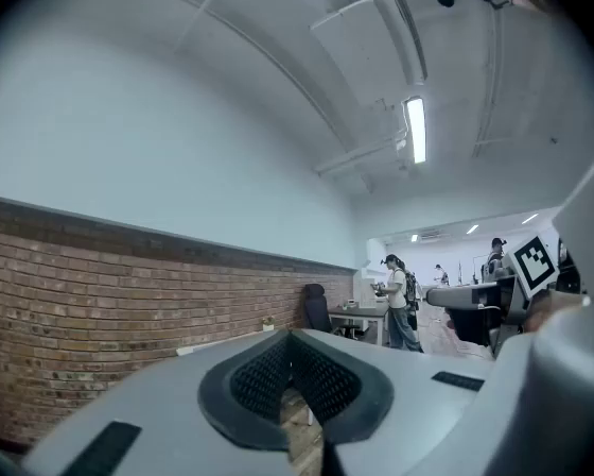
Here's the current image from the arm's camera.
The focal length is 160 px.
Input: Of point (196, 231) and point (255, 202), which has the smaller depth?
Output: point (196, 231)
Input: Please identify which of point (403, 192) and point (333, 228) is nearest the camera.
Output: point (333, 228)
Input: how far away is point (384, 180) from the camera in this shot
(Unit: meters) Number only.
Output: 3.26
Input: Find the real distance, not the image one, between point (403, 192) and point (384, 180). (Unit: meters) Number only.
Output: 0.50
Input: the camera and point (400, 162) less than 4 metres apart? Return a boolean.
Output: True
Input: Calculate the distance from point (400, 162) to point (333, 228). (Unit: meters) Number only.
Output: 1.58
